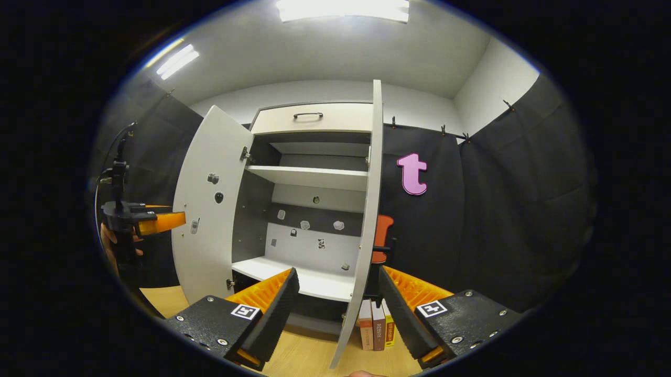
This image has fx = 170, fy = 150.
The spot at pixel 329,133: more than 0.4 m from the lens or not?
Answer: yes
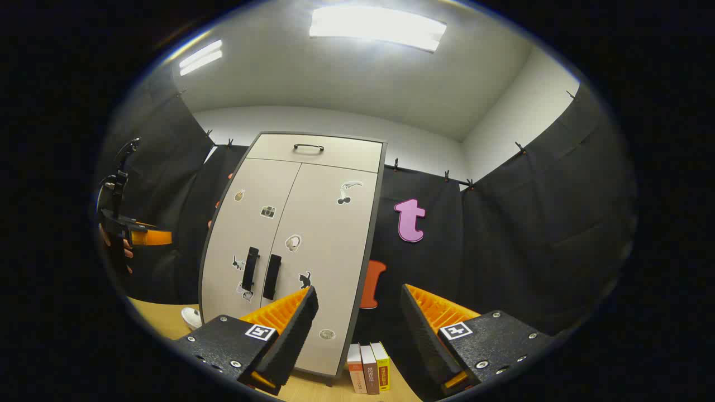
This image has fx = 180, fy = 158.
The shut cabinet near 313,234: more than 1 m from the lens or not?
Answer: no
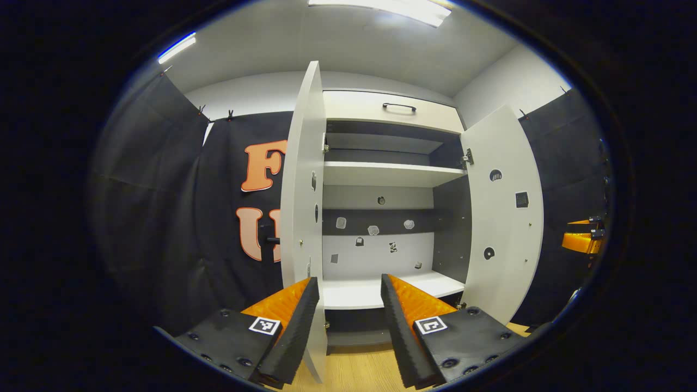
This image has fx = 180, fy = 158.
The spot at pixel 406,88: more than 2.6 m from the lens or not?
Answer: no
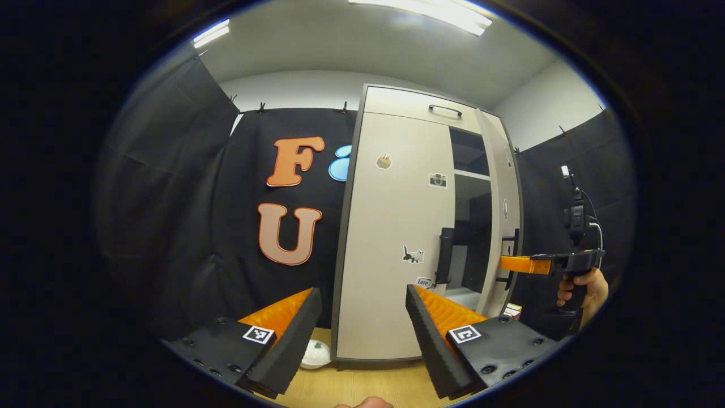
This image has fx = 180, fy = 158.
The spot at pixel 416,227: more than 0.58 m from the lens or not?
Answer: no
